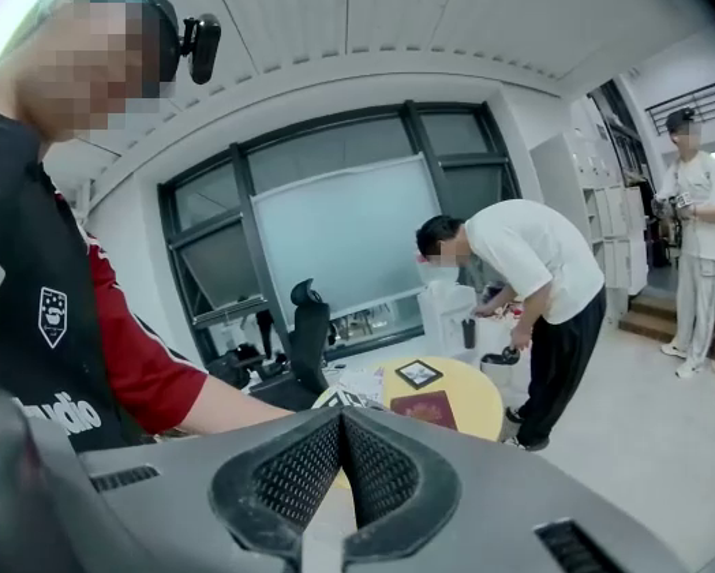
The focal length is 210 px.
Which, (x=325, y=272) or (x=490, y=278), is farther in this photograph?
(x=490, y=278)

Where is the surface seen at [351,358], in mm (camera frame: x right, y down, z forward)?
(-52, 642, 1781)

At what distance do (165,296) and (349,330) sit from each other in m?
1.76

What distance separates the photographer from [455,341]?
1.26 metres

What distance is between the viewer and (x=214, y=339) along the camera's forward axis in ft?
6.20

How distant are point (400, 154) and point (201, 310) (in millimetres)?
2524

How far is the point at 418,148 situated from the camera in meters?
1.78

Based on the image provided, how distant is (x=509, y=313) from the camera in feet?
5.24

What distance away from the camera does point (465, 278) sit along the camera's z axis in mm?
1778

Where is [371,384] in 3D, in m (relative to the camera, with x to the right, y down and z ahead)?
(0.050, 0.325, 0.646)

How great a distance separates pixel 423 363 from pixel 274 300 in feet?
4.49

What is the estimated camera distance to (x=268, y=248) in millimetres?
1750

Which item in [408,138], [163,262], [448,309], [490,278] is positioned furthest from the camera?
[490,278]

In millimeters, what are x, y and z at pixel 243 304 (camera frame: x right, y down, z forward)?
(-1017, 153, 1691)

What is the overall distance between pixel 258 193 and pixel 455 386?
212.2 centimetres

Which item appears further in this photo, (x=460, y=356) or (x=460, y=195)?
(x=460, y=195)

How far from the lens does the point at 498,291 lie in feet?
6.61

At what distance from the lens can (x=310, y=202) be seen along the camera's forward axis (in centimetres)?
175.1

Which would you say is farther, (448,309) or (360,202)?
(360,202)

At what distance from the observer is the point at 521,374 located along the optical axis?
3.831 ft

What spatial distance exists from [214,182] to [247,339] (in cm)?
164.0

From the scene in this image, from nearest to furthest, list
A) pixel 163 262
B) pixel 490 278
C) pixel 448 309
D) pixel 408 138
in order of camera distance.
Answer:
pixel 448 309 → pixel 163 262 → pixel 408 138 → pixel 490 278

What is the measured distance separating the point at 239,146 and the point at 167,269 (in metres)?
1.34
